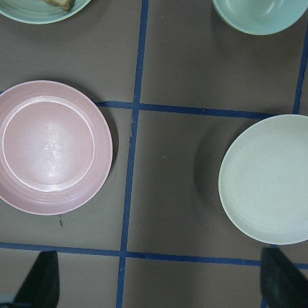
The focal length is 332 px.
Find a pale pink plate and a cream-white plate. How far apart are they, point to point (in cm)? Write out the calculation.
Pale pink plate: at (44, 147), depth ≈ 50.8 cm
Cream-white plate: at (286, 178), depth ≈ 51.3 cm
Offset in the image plane ≈ 37.5 cm
Depth offset = 51.3 - 50.8 = 0.5 cm
Distance = √(offset in the image plane² + depth offset²) = √(37.5² + 0.5²) = 37.5 cm
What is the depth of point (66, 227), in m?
0.532
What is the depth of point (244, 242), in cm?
53.7
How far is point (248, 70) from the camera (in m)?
0.496
